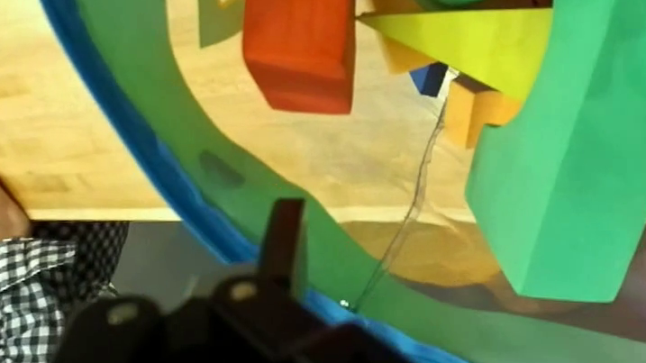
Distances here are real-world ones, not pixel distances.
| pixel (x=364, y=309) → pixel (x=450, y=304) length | 39 mm |
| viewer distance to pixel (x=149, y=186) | 724 mm |
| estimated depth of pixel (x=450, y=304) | 258 mm |
